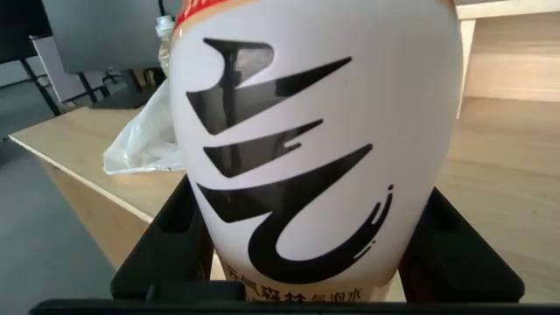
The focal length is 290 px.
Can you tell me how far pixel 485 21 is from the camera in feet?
1.477

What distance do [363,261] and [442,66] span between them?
0.050 meters

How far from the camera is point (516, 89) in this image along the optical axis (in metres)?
0.480

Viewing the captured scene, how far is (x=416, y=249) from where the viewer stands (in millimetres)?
83

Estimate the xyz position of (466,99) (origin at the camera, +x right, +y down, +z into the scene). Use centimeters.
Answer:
(34.4, -10.4, 52.0)

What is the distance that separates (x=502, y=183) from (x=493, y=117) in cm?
17.0

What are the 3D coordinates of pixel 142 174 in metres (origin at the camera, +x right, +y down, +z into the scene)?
(-0.252, 0.034, 0.538)

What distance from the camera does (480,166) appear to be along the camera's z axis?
0.368 meters

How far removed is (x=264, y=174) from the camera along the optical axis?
0.202ft

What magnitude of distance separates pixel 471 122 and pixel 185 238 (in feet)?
1.676

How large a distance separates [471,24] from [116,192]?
2.017ft

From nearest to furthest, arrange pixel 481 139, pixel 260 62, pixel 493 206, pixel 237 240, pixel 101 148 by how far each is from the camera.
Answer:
pixel 260 62 → pixel 237 240 → pixel 493 206 → pixel 481 139 → pixel 101 148

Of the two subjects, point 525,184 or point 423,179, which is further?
point 525,184

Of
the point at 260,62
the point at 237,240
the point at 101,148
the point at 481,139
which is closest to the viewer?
the point at 260,62

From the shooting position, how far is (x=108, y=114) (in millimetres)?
925

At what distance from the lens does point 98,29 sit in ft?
3.132

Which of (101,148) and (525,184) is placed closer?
(525,184)

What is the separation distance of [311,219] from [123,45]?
1071 millimetres

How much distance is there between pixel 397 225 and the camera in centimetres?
7.2

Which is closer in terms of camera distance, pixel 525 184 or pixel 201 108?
pixel 201 108

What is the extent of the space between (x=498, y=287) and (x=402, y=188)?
31 millimetres

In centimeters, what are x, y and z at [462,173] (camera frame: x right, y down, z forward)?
(23.5, 2.2, 36.5)

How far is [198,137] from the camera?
0.065 metres
